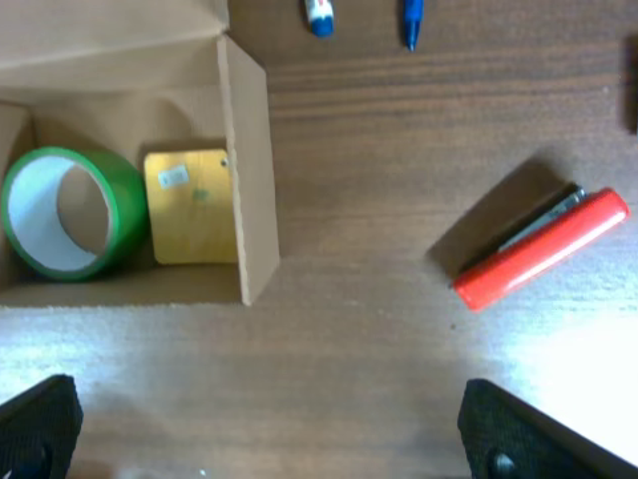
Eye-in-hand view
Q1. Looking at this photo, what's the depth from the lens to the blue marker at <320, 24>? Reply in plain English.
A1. It's 272 millimeters away.

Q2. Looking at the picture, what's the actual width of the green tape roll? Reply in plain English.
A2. Somewhere near 98 millimeters.

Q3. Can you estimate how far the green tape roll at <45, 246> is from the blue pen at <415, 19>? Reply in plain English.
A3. approx 298 millimeters

